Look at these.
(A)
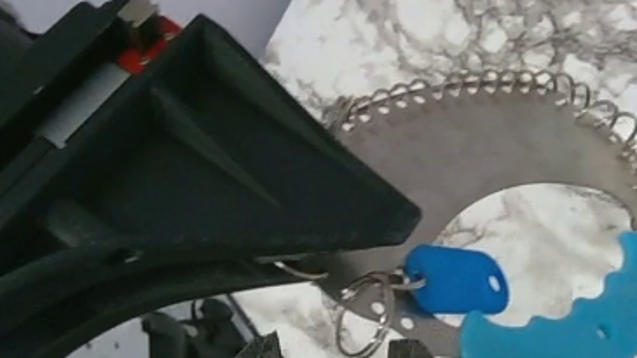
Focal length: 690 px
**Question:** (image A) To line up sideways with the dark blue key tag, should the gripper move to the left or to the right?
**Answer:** right

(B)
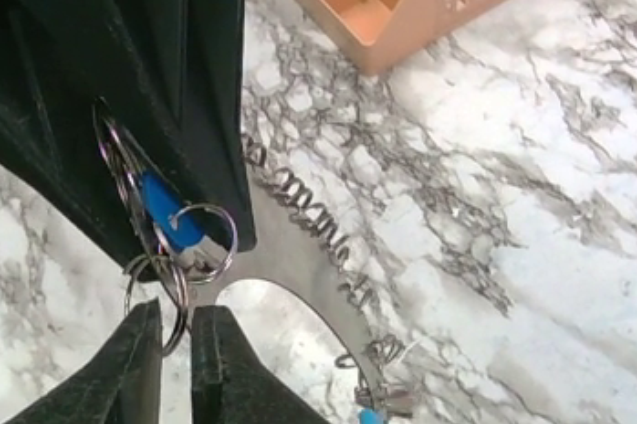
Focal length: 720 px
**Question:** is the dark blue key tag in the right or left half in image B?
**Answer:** left

